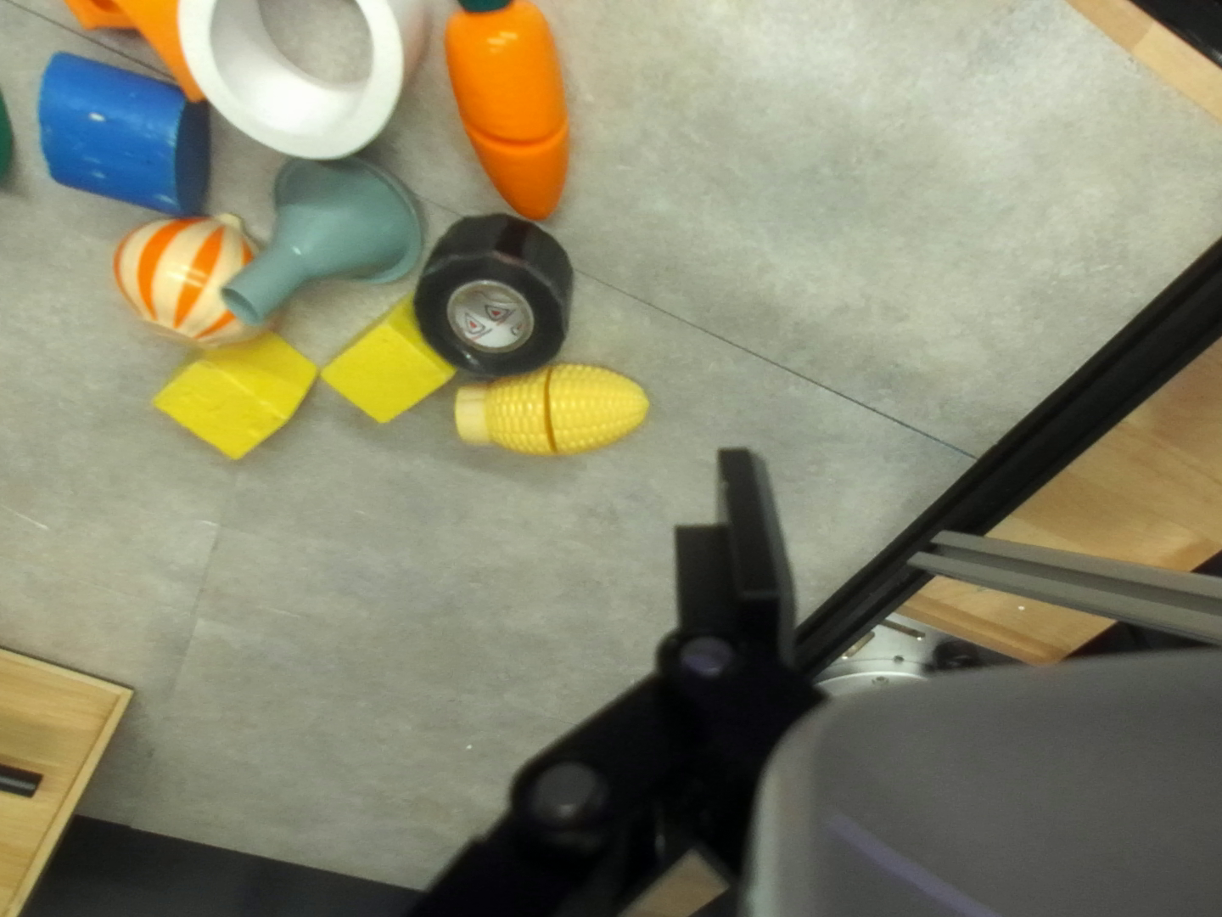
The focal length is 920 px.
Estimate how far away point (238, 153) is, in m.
0.324
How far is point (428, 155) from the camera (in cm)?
32.4
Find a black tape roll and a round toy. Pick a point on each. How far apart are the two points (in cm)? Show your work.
Black tape roll: pixel (497, 275), depth ≈ 32.1 cm
Round toy: pixel (180, 255), depth ≈ 30.9 cm
Difference across the image ≈ 10.5 cm
Depth difference = 32.1 - 30.9 = 1.2 cm
Straight-line distance = sqrt(difference across the image^2 + depth difference^2) = sqrt(10.5^2 + 1.2^2) = 10.6 cm
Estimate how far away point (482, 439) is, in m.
0.378
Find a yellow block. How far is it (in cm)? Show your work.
Position in the image: (231, 396)
Edges: (199, 436), (279, 336)
Size in the image = sqrt((279 - 199)^2 + (436 - 336)^2) = 128 px
Real size ≈ 5.4 cm
Depth = focal length * real size / size in the image = 920 * 5.4 / 128 = 38.8 cm
